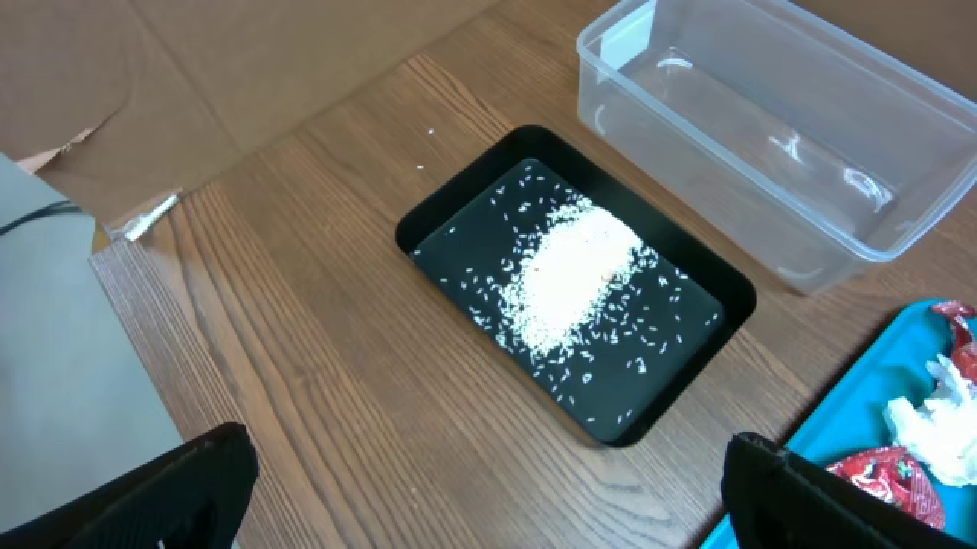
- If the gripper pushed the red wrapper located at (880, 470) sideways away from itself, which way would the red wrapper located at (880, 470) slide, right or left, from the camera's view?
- Right
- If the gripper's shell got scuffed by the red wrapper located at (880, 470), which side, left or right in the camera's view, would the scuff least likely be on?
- Left
